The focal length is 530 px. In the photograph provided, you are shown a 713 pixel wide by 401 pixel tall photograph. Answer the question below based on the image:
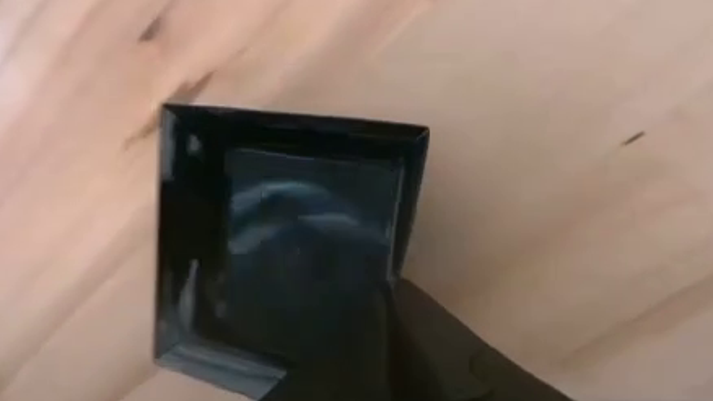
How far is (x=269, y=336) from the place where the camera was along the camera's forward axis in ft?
0.361

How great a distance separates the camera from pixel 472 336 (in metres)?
0.078

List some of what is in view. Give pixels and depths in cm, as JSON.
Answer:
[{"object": "square plate", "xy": [282, 242], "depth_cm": 10.7}]

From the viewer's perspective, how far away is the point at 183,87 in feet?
0.428

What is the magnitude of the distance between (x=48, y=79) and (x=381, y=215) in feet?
0.345

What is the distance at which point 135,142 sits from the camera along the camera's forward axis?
136 millimetres

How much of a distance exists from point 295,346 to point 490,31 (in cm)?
7.5

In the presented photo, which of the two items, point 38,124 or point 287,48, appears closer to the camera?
point 287,48

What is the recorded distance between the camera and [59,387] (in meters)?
0.156

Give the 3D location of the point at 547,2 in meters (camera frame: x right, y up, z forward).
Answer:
(0.037, 0.038, 0.105)

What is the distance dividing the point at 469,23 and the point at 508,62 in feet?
0.037

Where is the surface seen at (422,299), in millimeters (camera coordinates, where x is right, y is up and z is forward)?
(12, -18, 96)

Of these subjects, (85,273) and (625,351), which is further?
(85,273)

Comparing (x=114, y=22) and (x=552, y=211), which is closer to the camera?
(x=552, y=211)

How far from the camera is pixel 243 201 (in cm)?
10.7

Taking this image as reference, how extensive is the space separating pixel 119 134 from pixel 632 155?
12.1 centimetres

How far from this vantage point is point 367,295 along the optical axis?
3.84 inches

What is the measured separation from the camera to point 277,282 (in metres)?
0.109
